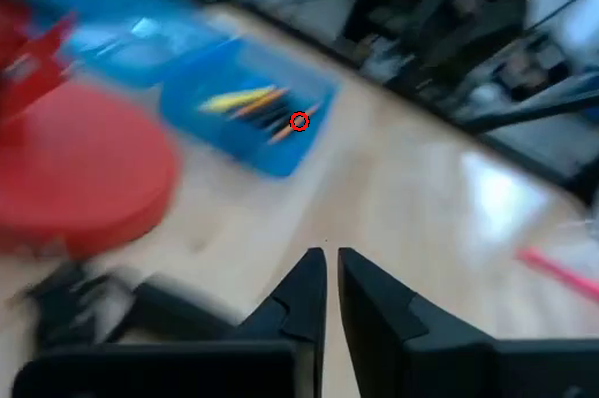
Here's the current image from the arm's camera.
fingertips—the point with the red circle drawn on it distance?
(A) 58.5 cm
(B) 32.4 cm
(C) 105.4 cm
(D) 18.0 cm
B
